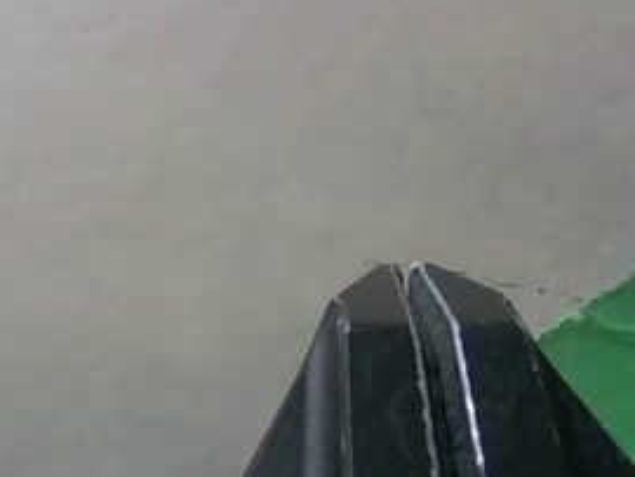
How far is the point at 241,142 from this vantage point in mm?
123

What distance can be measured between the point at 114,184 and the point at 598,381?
0.210 feet

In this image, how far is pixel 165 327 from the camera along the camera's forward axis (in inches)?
4.30

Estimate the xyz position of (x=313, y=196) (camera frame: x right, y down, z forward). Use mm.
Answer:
(0, -5, 119)

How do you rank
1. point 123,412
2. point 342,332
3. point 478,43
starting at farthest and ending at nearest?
point 478,43 > point 123,412 > point 342,332

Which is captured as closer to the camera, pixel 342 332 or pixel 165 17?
pixel 342 332

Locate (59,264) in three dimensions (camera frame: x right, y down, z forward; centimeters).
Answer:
(-3.1, 0.3, 11.4)

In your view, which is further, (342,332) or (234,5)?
(234,5)

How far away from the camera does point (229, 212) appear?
0.385ft

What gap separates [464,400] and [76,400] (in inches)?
2.11

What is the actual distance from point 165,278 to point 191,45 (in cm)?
3.7

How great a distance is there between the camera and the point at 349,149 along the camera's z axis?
123 mm

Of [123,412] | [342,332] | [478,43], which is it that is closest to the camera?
[342,332]

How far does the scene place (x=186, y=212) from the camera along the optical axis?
117mm

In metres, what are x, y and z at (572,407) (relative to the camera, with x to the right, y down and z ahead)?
(0.019, 0.013, 0.070)

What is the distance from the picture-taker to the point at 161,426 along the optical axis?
10.3 centimetres

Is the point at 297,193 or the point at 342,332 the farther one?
the point at 297,193

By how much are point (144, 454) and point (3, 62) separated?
6.1cm

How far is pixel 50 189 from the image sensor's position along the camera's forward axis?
0.119 meters

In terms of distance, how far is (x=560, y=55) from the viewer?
13.2 cm

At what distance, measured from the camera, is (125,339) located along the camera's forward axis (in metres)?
0.109

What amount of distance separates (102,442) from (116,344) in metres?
0.012

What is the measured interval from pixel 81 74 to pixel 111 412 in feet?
0.163
